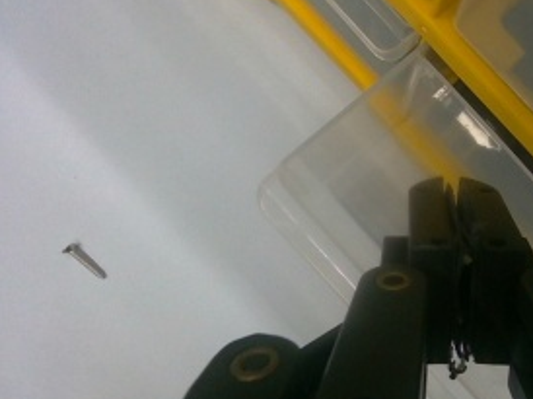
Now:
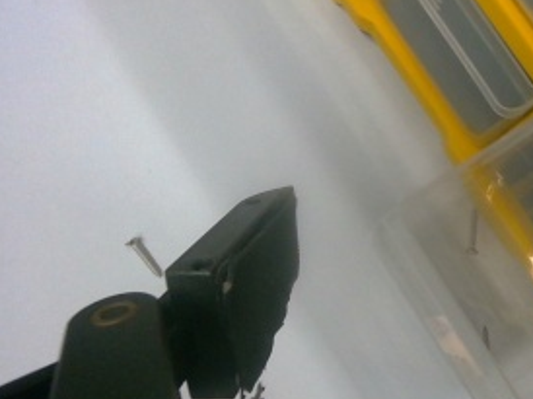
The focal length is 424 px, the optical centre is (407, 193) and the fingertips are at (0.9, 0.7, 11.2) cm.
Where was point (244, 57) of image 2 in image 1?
[150, 45]
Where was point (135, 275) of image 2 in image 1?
[79, 280]
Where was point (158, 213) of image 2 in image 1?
[90, 216]
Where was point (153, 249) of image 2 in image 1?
[92, 252]
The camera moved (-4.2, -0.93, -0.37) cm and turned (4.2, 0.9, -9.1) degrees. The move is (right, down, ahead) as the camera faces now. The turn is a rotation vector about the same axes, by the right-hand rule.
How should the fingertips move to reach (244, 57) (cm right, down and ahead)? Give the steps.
Same point in image 1: (150, 45)
Lens distortion: small
Corrected for the turn = (150, 45) rotated by (-4.2, -0.9, 9.1) degrees = (172, 40)
Shift in x = 172 − 244 = -72 px
Pixels from centre = 172 − 407 = -235 px
Depth = (focal length × move right − pixels from centre × move ahead) / shift = (424 × (-4.2) − (-235) × (-0.37)) / (-72) = (-1780.8 − 86.95) / (-72) = -1867.75 / (-72) = 25.9 cm
Right of the camera = (x − centre x) × depth / focal length = (244 − 407) × 25.9 / 424 = -10.0 cm
Down from the camera = (y − centre y) × depth / focal length = (57 − 193) × 25.9 / 424 = -8.3 cm
Offset = (right, down, depth) − fingertips = (-10.0, -8.3, 25.9) − (0.9, 0.7, 11.2) = (-10.9, -9.0, 14.7) cm
If I closed now, would that point be between the fingertips? no
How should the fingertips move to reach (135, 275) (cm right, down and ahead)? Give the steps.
Same point in image 1: (79, 280)
Lens distortion: small
Corrected for the turn = (79, 280) rotated by (-4.2, -0.9, 9.1) degrees = (51, 259)
Shift in x = 51 − 135 = -84 px
Pixels from centre = 51 − 407 = -356 px
Depth = (focal length × move right − pixels from centre × move ahead) / shift = (424 × (-4.2) − (-356) × (-0.37)) / (-84) = (-1780.8 − 131.72) / (-84) = -1912.52 / (-84) = 22.8 cm
Right of the camera = (x − centre x) × depth / focal length = (135 − 407) × 22.8 / 424 = -14.6 cm
Down from the camera = (y − centre y) × depth / focal length = (275 − 193) × 22.8 / 424 = 4.4 cm
Offset = (right, down, depth) − fingertips = (-14.6, 4.4, 22.8) − (0.9, 0.7, 11.2) = (-15.5, 3.7, 11.6) cm
If I closed now, would that point be between the fingertips? no
